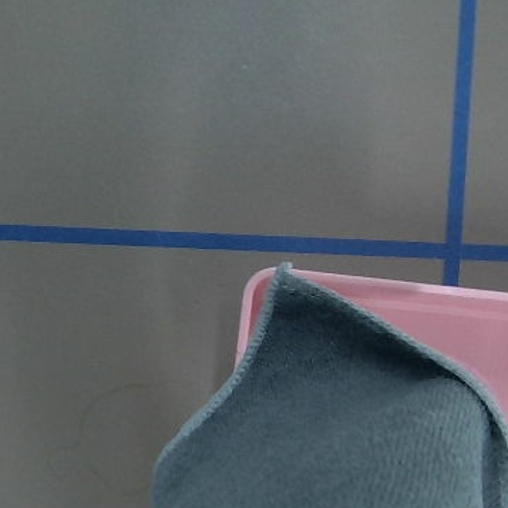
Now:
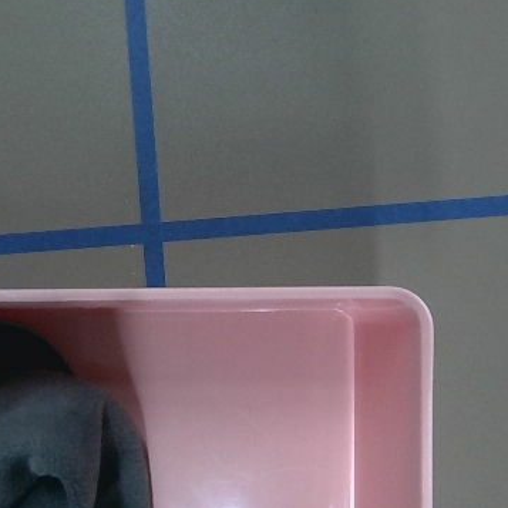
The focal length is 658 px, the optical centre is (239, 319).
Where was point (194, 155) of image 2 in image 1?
[493, 194]
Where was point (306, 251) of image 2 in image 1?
out of view
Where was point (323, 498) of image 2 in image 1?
out of view
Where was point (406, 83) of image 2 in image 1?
out of view
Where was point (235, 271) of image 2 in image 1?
out of view
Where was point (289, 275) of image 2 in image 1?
out of view
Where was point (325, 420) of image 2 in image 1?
out of view
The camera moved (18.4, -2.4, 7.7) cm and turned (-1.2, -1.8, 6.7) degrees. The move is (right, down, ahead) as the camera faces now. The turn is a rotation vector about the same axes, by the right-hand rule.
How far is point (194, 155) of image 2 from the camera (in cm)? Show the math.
In image 1: (493, 194)
Lens distortion: small
Without the rotation = (493, 194) rotated by (1.2, 1.8, -6.7) degrees = (501, 147)
Parallax in x = 501 − 194 = 307 px
Pixels from centre = 501 − 239 = 262 px
Depth = (focal length × move right − pixels from centre × move ahead) / parallax = (658 × 18.4 − 262 × 7.7) / 307 = (12107.2 − 2017.4) / 307 = 10089.8 / 307 = 32.9 cm
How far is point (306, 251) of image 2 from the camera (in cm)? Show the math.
In image 1: out of view, so can't triangulate
Depth ≈ 33.0 cm
